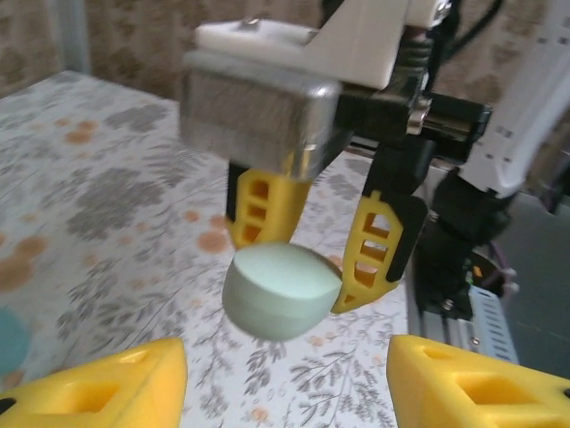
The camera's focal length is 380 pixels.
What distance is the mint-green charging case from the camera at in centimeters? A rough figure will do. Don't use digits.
Fourteen centimetres.
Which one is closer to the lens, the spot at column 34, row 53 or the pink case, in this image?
Not in frame.
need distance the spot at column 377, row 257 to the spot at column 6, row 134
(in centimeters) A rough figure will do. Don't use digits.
Sixty-three centimetres.
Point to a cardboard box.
No cardboard box in this image.
